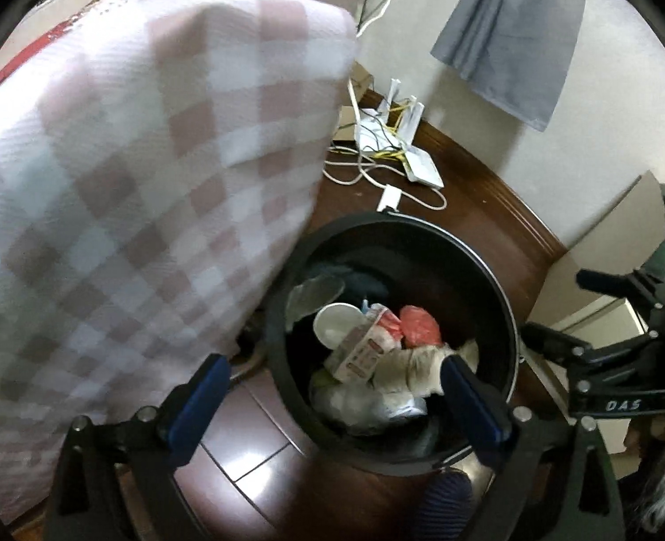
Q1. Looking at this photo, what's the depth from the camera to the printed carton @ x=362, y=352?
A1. 32.2 centimetres.

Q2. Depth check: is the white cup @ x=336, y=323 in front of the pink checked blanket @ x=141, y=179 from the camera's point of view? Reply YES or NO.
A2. NO.

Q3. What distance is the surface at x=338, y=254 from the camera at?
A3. 29.1 centimetres.

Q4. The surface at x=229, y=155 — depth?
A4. 8.1 centimetres.

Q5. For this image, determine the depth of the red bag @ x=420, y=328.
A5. 31.1 centimetres.

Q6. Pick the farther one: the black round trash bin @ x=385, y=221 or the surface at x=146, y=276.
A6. The black round trash bin @ x=385, y=221.

